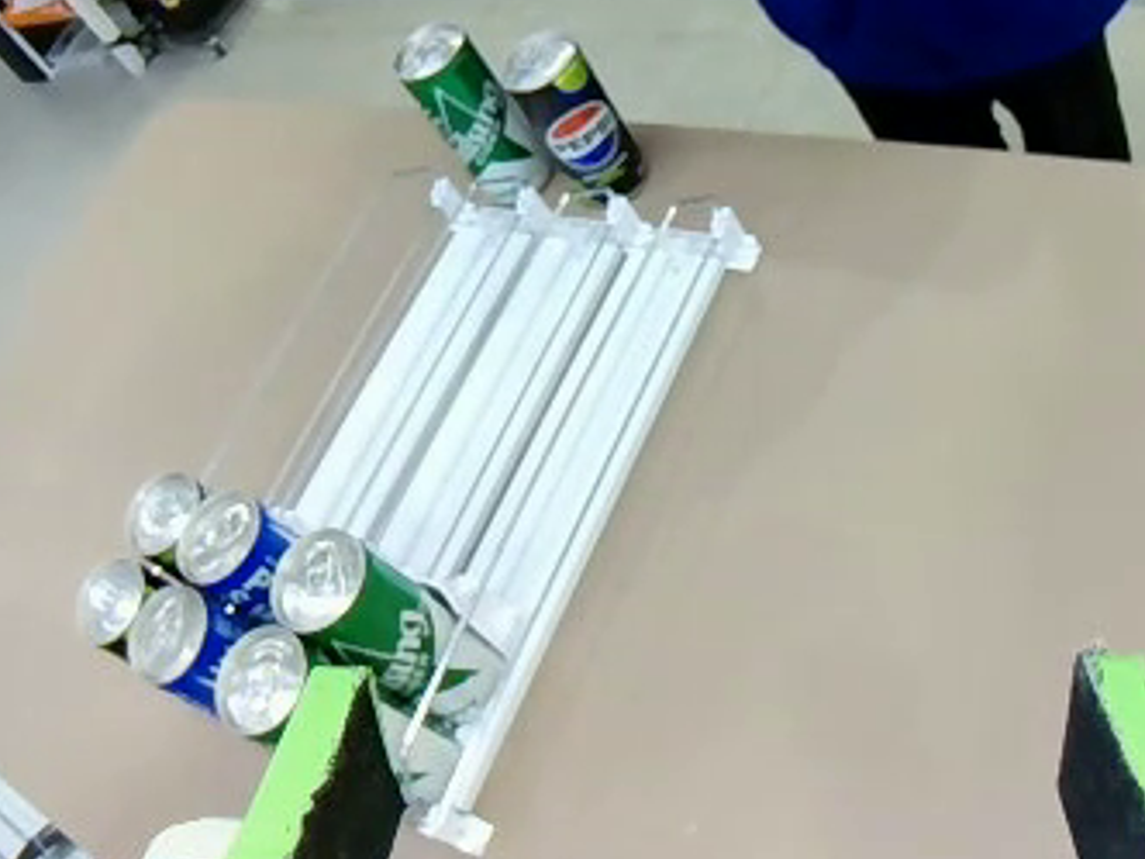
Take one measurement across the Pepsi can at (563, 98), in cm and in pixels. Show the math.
Physical size ≈ 12.2 cm
Endpoints: (522, 39), (629, 192)
Apparent size = sqrt((629 - 522)^2 + (192 - 39)^2) = 187 px
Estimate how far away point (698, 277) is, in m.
0.738
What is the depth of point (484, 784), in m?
0.595
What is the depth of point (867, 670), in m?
0.567
